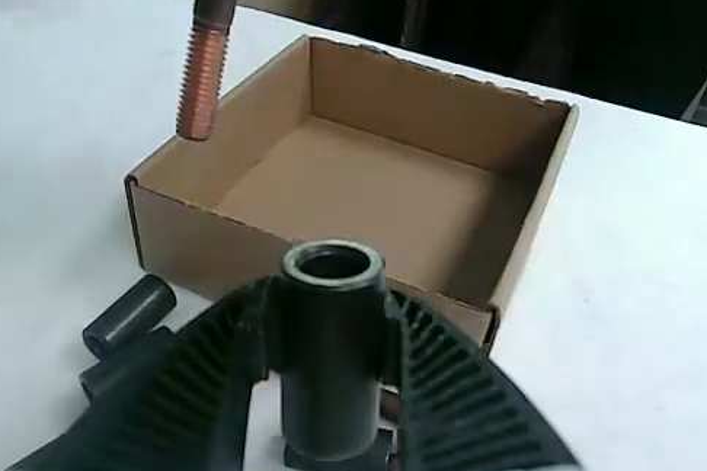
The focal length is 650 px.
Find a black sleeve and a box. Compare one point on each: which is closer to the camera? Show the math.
Black sleeve: pixel (332, 355), depth ≈ 12.0 cm
Box: pixel (374, 180), depth ≈ 35.2 cm
Compare the depths: 12.0 < 35.2
Answer: black sleeve
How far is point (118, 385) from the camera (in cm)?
9.7
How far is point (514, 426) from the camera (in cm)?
9.0
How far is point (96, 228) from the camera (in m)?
0.31
